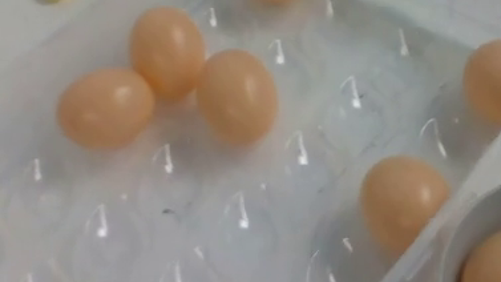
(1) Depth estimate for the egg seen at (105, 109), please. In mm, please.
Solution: 423 mm.
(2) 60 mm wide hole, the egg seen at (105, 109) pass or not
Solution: Yes.
